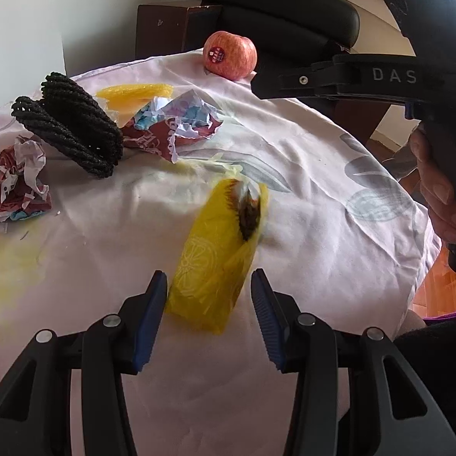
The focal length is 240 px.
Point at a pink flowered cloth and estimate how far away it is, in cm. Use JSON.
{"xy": [309, 225], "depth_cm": 17.7}
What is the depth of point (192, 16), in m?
0.58
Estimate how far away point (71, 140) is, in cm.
13.6
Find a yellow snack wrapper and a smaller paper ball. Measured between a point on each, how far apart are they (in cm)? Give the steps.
Yellow snack wrapper: at (218, 256), depth: about 12.4 cm
Smaller paper ball: at (16, 182), depth: about 12.8 cm
Gap in the image plane: about 15.2 cm
Depth gap = 12.8 - 12.4 = 0.4 cm
Straight-line distance = sqrt(gap in the image plane^2 + depth gap^2) = sqrt(15.2^2 + 0.4^2) = 15.2 cm
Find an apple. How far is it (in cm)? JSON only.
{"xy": [230, 55], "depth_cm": 27.1}
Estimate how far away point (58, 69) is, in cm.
49.6
